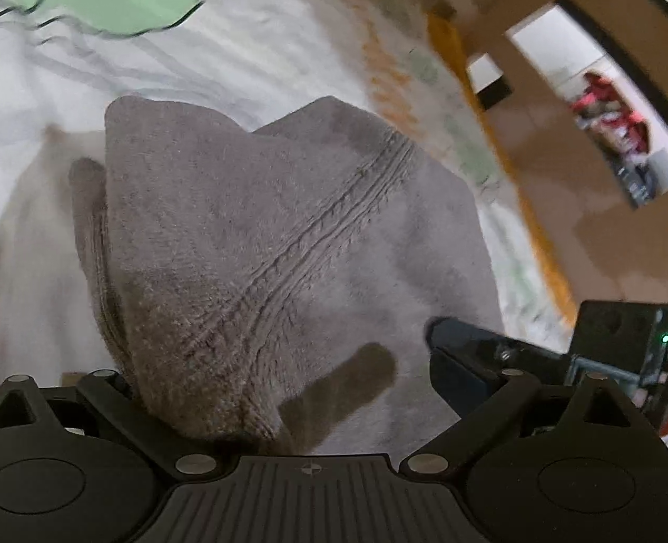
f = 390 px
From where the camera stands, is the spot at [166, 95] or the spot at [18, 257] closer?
spot at [18, 257]
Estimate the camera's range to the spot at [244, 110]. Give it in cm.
25
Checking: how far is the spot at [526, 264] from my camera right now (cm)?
63
